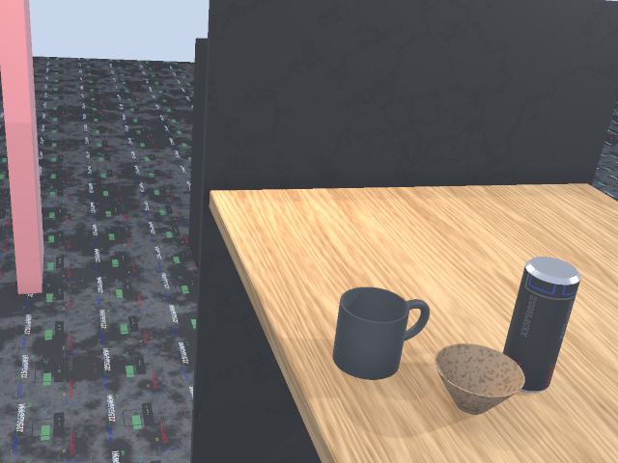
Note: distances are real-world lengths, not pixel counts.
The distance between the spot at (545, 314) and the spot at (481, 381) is 3.7 in.
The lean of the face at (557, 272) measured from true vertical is 89°.
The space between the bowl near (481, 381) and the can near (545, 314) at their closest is 0.5 in.
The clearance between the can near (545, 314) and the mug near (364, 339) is 3.3 in.
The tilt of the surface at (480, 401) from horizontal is 58°.
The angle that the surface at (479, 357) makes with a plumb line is 32°.
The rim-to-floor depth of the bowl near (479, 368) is 1.6 in.
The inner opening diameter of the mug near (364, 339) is 2.7 in.
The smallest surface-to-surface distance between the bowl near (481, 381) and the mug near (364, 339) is 1.5 in.
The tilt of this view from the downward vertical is 65°.
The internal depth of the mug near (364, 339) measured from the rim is 2.6 in.
